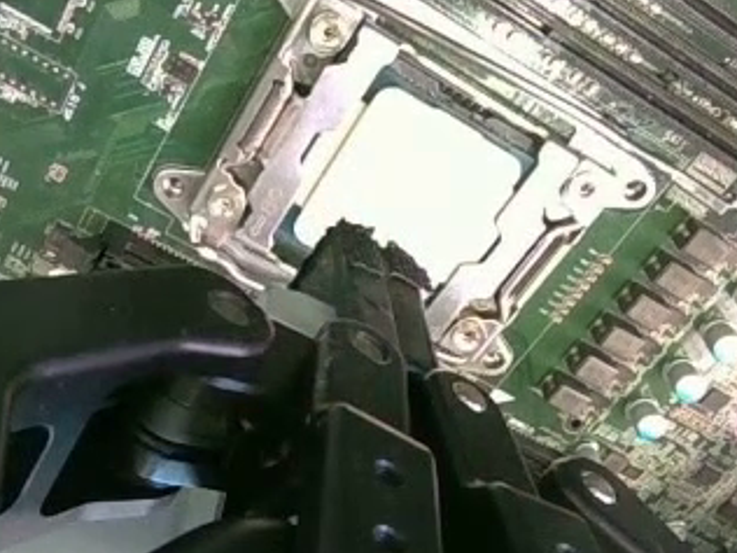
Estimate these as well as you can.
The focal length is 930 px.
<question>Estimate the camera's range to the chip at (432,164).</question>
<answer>About 21.2 cm</answer>
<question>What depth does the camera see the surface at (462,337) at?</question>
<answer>About 23.7 cm</answer>
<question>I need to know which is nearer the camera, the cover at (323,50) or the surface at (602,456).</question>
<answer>The cover at (323,50)</answer>
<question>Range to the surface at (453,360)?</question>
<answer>About 24.1 cm</answer>
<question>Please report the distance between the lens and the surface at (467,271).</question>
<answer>About 22.7 cm</answer>
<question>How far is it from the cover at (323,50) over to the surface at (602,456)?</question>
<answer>About 13.8 cm</answer>
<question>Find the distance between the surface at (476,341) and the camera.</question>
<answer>About 23.6 cm</answer>
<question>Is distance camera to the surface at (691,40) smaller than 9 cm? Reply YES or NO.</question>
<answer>NO</answer>
